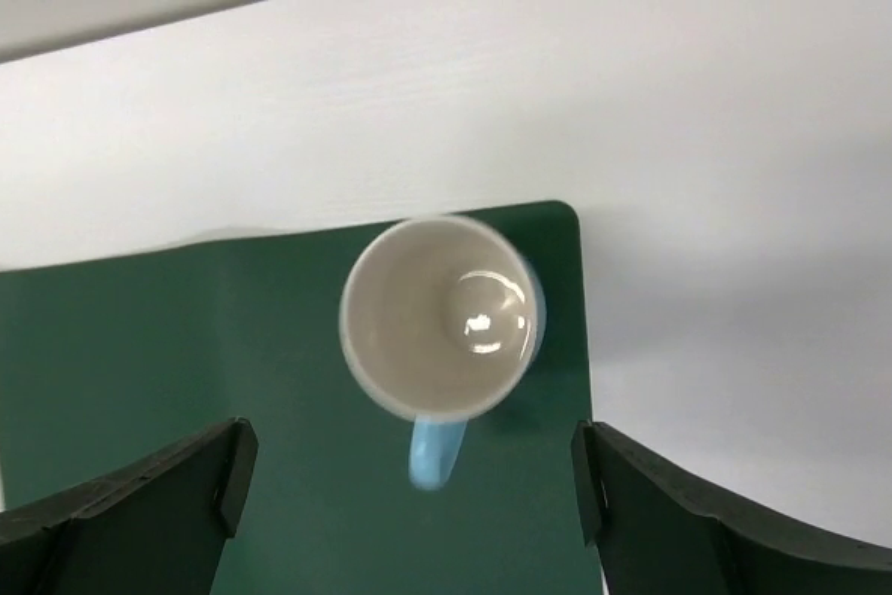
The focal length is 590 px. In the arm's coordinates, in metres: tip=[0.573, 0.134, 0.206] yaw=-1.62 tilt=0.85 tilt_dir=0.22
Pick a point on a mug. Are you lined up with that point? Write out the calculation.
Mug: at (442, 302)
Going straight down, the gripper lands at: (484, 392)
Gap right in the picture ≈ -0.044 m
Gap up in the picture ≈ 0.038 m
Picture right, in the arm's axes = (cos(yaw), sin(yaw)) = (cos(-1.62), sin(-1.62)) = (-0.049, -0.999)
Picture up, in the arm's axes = (-sin(yaw), cos(yaw)) = (0.999, -0.049)
Move = gap right × picture right + gap up × picture up = -0.044 × (-0.049, -0.999) + 0.038 × (0.999, -0.049) = (0.040, 0.042) m
New position = tip + move = (0.573, 0.134) + (0.040, 0.042) = (0.613, 0.176) m
Distance to move = √(0.040² + 0.042²) = 0.058 m
Lined up (within 0.02 m)? 0.058 ≥ 0.02, so no
